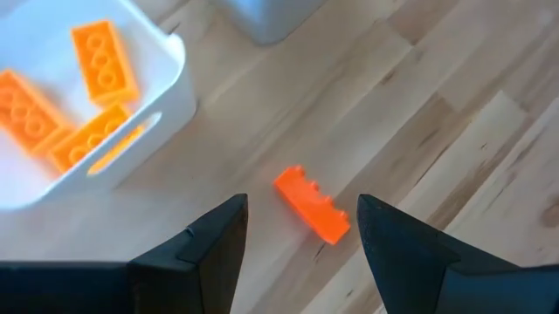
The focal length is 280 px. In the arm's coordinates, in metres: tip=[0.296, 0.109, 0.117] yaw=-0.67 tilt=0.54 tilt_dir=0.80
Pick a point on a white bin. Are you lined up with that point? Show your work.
White bin: at (37, 21)
Spot straight below the gripper: (284, 210)
Gap right in the picture ≈ -0.217 m
Gap up in the picture ≈ 0.164 m
Picture right, in the arm's axes = (cos(yaw), sin(yaw)) = (cos(-0.67), sin(-0.67)) = (0.784, -0.621)
Picture up, in the arm's axes = (-sin(yaw), cos(yaw)) = (0.621, 0.784)
Move = gap right * picture right + gap up * picture up = -0.217 * (0.784, -0.621) + 0.164 * (0.621, 0.784) = (-0.068, 0.263) m
Target = tip + move = (0.296, 0.109) + (-0.068, 0.263) = (0.228, 0.372) m
Distance to move = sqrt((-0.068)^2 + 0.263^2) = 0.272 m
Lined up (within 0.02 m)? 0.272 >= 0.02, so no
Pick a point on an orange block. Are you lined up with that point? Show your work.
Orange block: at (323, 217)
Spot straight below the gripper: (284, 210)
Gap right in the picture ≈ 0.027 m
Gap up in the picture ≈ -0.004 m
Picture right, in the arm's axes = (cos(yaw), sin(yaw)) = (cos(-0.67), sin(-0.67)) = (0.784, -0.621)
Picture up, in the arm's axes = (-sin(yaw), cos(yaw)) = (0.621, 0.784)
Move = gap right * picture right + gap up * picture up = 0.027 * (0.784, -0.621) + (-0.004) * (0.621, 0.784) = (0.019, -0.020) m
Target = tip + move = (0.296, 0.109) + (0.019, -0.020) = (0.315, 0.089) m
Distance to move = sqrt(0.019^2 + (-0.020)^2) = 0.028 m
Lined up (within 0.02 m)? 0.028 >= 0.02, so no
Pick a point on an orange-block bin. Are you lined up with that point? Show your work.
Orange-block bin: at (37, 126)
Spot straight below the gripper: (284, 210)
Gap right in the picture ≈ -0.194 m
Gap up in the picture ≈ 0.064 m
Picture right, in the arm's axes = (cos(yaw), sin(yaw)) = (cos(-0.67), sin(-0.67)) = (0.784, -0.621)
Picture up, in the arm's axes = (-sin(yaw), cos(yaw)) = (0.621, 0.784)
Move = gap right * picture right + gap up * picture up = -0.194 * (0.784, -0.621) + 0.064 * (0.621, 0.784) = (-0.112, 0.171) m
Target = tip + move = (0.296, 0.109) + (-0.112, 0.171) = (0.184, 0.280) m
Distance to move = sqrt((-0.112)^2 + 0.171^2) = 0.204 m
Lined up (within 0.02 m)? 0.204 >= 0.02, so no
